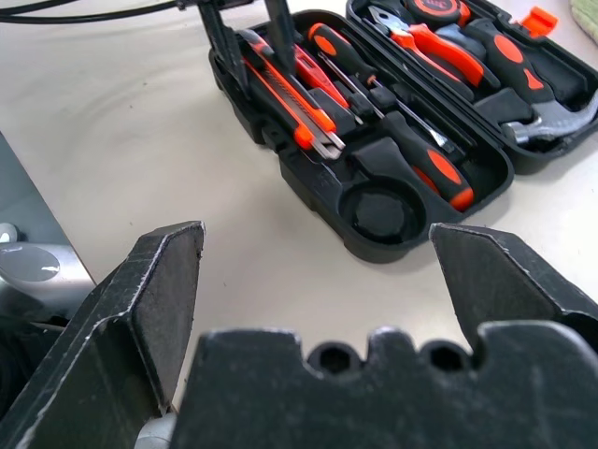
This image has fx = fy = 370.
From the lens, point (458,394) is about 46 mm away.
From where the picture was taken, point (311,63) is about 319 mm away.
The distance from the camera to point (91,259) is 233 mm.
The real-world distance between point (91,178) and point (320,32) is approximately 234 mm.
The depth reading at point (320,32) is 339 mm.
